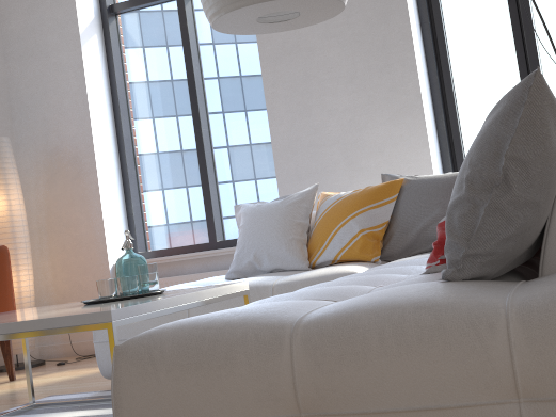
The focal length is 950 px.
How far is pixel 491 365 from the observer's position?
67.4 inches

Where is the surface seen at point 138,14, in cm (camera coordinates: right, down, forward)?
(-104, -144, 693)

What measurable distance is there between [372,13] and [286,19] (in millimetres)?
1962

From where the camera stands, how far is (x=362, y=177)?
5.90 meters

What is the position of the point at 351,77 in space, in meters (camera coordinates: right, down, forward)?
(0.46, -0.82, 5.91)

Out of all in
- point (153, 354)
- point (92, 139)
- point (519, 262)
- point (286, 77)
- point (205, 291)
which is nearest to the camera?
point (153, 354)

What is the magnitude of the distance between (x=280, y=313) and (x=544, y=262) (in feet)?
2.10

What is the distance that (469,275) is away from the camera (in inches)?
80.1

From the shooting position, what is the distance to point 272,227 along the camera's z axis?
190 inches

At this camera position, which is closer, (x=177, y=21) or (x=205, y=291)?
(x=205, y=291)

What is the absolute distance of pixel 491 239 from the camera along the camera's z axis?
204 cm

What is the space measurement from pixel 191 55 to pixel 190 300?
145 inches

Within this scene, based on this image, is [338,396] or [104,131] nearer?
[338,396]

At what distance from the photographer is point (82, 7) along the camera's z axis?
6660 millimetres

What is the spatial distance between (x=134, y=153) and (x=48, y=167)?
654 mm

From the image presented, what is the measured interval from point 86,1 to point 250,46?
1235mm

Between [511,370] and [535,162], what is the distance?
0.52 m

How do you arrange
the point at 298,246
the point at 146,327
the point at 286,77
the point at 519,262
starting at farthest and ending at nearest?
the point at 286,77
the point at 298,246
the point at 146,327
the point at 519,262

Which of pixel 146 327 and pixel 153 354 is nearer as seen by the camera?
pixel 153 354

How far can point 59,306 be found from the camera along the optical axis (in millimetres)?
3770

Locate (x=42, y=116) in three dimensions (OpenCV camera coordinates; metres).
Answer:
(-1.69, -0.66, 6.68)

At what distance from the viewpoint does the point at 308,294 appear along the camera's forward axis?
244 cm

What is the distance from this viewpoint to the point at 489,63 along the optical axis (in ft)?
20.0
